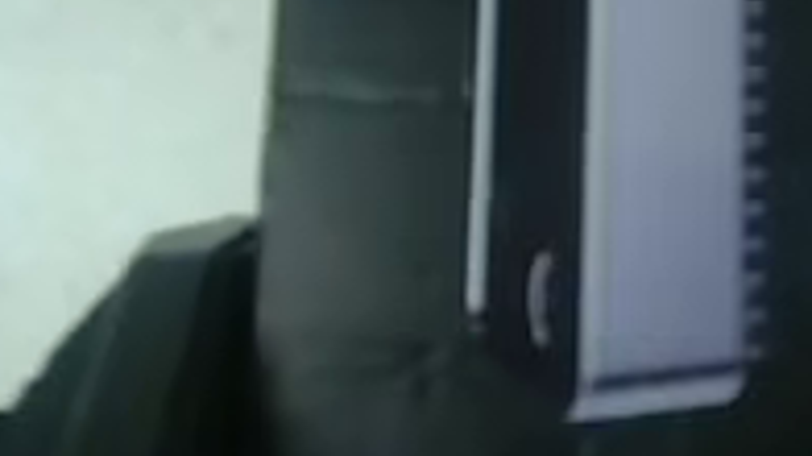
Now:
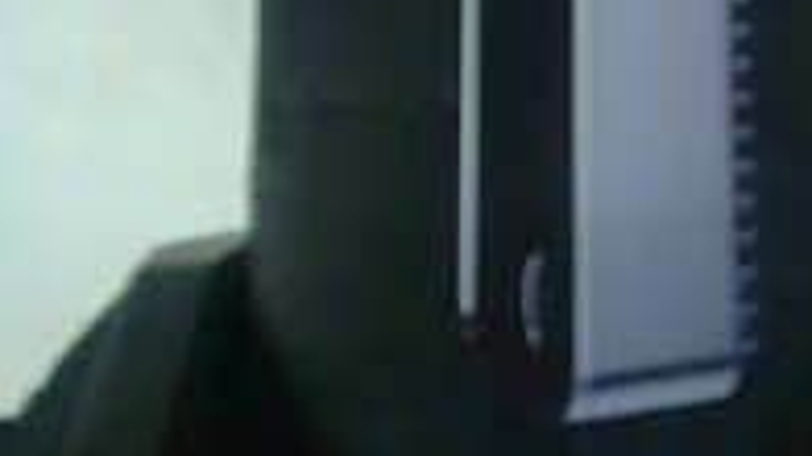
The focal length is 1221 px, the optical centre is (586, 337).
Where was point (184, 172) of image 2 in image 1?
[130, 65]
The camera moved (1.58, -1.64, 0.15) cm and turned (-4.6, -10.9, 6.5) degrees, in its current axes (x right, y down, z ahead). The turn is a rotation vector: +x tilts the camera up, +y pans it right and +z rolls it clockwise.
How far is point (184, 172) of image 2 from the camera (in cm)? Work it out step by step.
Match in image 1: (130, 65)
Lens distortion: small
Without the rotation = (130, 65) rotated by (4.6, 10.9, -6.5) degrees = (342, 17)
Disparity in x = 342 - 184 = 158 px
Pixels from centre = 342 - 586 = -244 px
Depth = (focal length * move right - pixels from centre * move ahead) / disparity = (1221 * 1.58 - (-244) * 0.15) / 158 = (1929.18 - (-36.6)) / 158 = 1965.78 / 158 = 12.4 cm
